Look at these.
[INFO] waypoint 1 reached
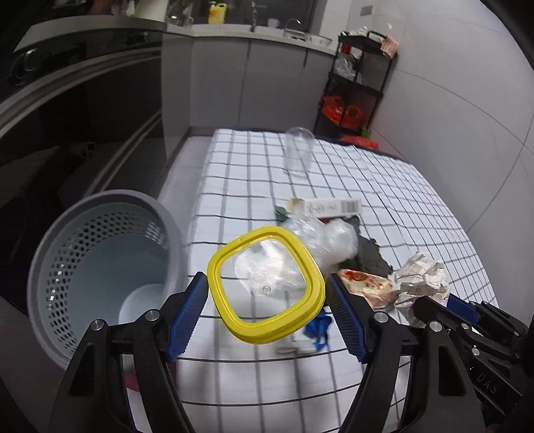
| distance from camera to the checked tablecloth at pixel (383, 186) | 17.2 inches |
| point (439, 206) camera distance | 17.7 inches |
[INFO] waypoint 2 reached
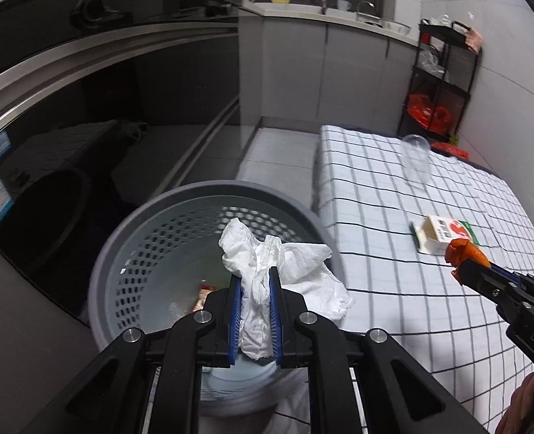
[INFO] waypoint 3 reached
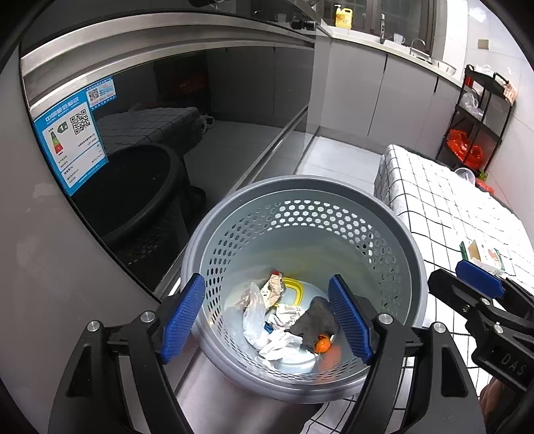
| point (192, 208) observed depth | 10.8 inches |
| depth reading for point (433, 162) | 15.7 inches |
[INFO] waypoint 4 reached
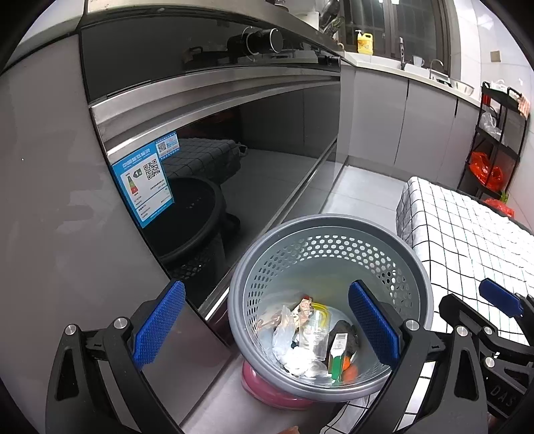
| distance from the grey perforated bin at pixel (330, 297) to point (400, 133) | 47.9 inches |
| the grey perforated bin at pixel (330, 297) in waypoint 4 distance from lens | 17.0 inches |
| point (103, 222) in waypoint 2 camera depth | 10.4 inches |
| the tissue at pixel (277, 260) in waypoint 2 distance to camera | 5.0 inches |
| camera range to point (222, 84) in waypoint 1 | 42.1 inches |
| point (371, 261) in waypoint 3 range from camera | 10.8 inches |
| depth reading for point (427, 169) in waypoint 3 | 14.6 inches |
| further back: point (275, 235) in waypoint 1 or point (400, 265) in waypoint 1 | point (400, 265) in waypoint 1 |
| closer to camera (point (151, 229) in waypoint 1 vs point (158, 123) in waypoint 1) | point (151, 229) in waypoint 1 |
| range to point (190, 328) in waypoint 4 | 10.9 inches |
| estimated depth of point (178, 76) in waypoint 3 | 6.1 inches |
